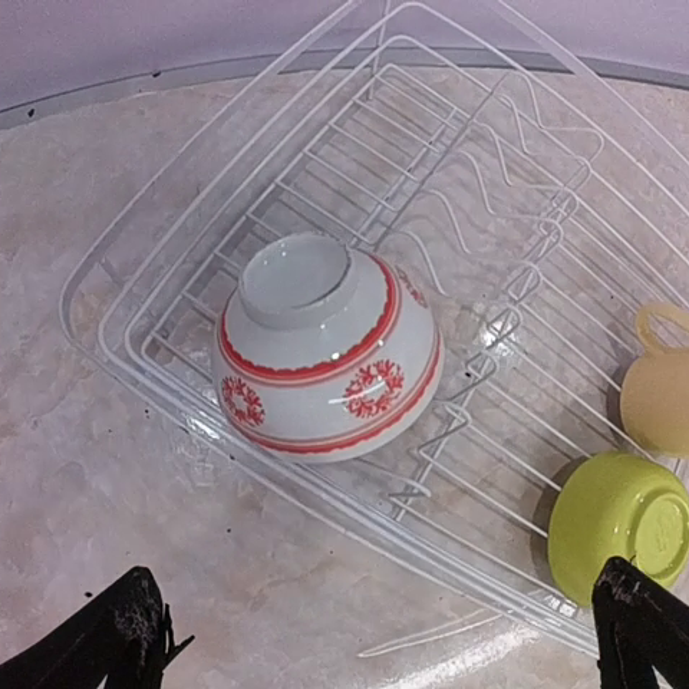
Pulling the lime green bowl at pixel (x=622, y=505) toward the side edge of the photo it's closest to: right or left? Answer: right
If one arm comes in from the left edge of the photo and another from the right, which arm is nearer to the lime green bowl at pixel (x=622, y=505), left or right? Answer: right
